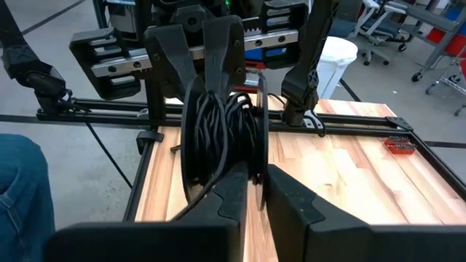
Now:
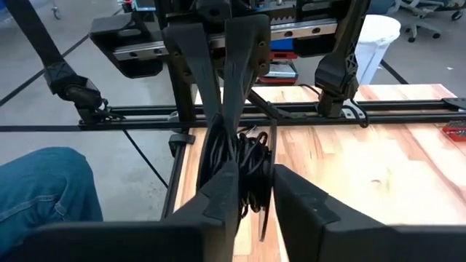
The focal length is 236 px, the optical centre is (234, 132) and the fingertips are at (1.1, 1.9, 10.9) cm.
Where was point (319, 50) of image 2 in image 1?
[286, 62]
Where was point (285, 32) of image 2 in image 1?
[255, 41]
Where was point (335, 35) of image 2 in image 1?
[299, 45]
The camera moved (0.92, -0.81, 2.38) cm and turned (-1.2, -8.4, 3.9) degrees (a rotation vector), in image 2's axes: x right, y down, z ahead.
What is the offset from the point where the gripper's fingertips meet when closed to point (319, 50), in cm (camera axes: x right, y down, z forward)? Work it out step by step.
Match in image 1: (286, 62)
Lens distortion: small
With the camera's turn undone = (286, 62) rotated by (1.2, 8.4, -3.9) degrees = (319, 49)
Shift in y = 49 − 50 = -1 px, too small to triangulate
Depth by eye ≈ 18.2 cm
Right of the camera = (x − centre x) × depth / focal length = (319 − 234) × 18.2 / 236 = 6.6 cm
Down from the camera = (y − centre y) × depth / focal length = (50 − 132) × 18.2 / 236 = -6.3 cm
Offset = (right, down, depth) − fingertips = (6.6, -6.3, 18.2) − (1.1, 1.9, 10.9) = (5.5, -8.2, 7.3) cm
Between the fingers? no
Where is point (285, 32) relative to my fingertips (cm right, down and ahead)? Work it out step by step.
Match in image 1: (255, 41)
Lens distortion: small
With the camera's turn undone = (255, 41) rotated by (1.2, 8.4, -3.9) degrees = (284, 31)
Shift in x = 284 − 285 = -1 px, too small to triangulate
Depth by eye ≈ 16.3 cm
Right of the camera = (x − centre x) × depth / focal length = (285 − 234) × 16.3 / 236 = 3.5 cm
Down from the camera = (y − centre y) × depth / focal length = (32 − 132) × 16.3 / 236 = -6.9 cm
Offset = (right, down, depth) − fingertips = (3.5, -6.9, 16.3) − (1.1, 1.9, 10.9) = (2.4, -8.8, 5.4) cm
Between the fingers? no
